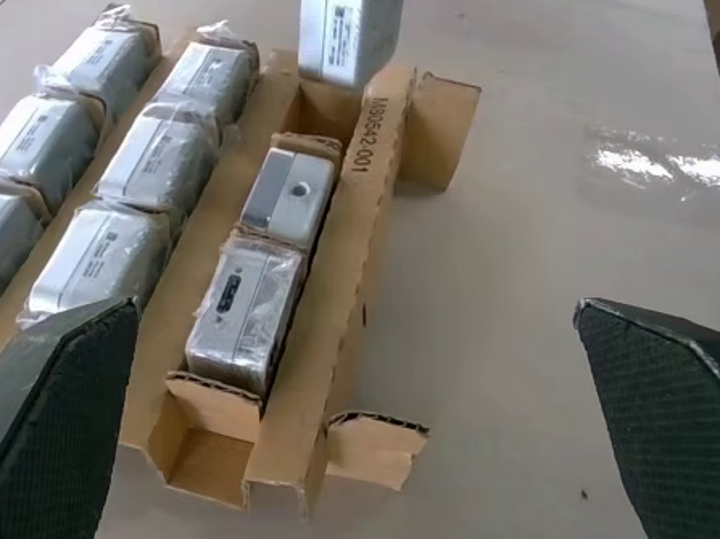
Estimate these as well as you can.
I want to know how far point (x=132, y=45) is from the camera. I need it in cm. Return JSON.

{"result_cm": 24}

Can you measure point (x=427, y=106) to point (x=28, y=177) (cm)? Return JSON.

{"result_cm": 15}

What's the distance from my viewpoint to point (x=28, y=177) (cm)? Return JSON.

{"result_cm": 20}

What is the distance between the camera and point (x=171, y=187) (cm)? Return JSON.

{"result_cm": 20}

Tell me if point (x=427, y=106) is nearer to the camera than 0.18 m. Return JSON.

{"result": false}

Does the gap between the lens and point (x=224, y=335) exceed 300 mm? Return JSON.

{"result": false}

